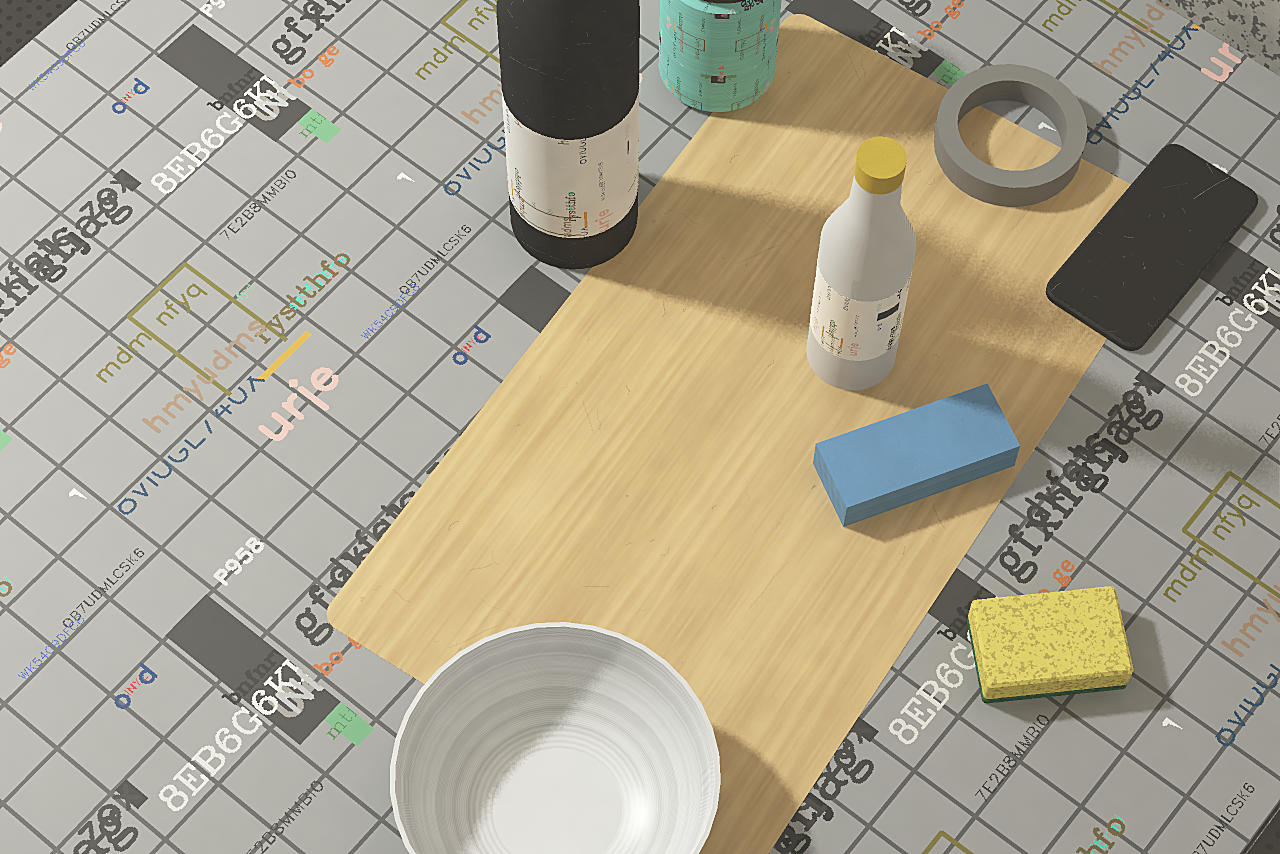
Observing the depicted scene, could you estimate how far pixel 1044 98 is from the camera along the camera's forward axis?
1.825 m

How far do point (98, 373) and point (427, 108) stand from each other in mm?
302

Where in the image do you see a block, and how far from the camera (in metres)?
(915,454), 1.677 metres

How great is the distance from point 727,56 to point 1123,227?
0.296 m

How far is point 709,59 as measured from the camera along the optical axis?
1.776 meters

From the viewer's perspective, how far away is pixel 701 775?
5.119 ft

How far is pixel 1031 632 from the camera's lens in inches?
63.75

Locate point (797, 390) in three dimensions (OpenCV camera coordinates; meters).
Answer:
(0.105, -0.024, 1.731)

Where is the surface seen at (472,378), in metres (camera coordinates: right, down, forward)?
(-0.112, -0.032, 1.734)

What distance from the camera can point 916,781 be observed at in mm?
1602

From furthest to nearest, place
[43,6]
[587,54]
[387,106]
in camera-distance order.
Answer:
[43,6], [387,106], [587,54]

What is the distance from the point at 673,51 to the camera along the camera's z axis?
1.793 m

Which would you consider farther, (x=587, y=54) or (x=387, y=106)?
(x=387, y=106)

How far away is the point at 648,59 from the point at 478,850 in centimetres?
60.2

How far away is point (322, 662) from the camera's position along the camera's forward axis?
1.637 meters

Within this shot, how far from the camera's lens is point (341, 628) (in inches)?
64.86

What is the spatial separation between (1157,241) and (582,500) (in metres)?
0.437
